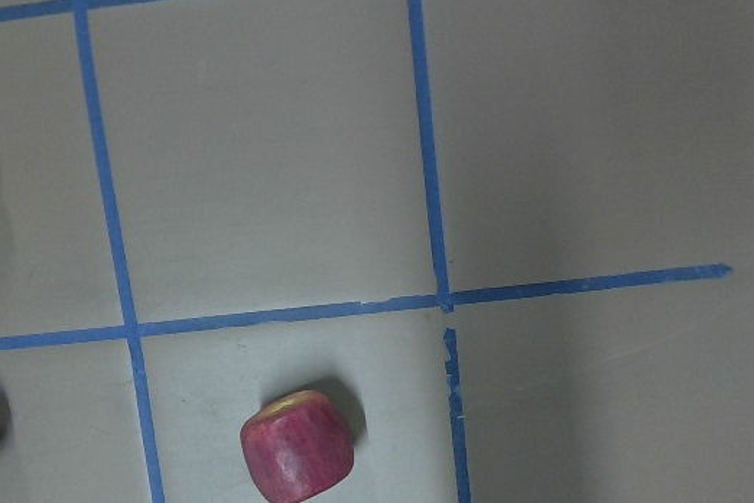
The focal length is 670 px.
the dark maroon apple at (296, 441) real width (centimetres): 7.2
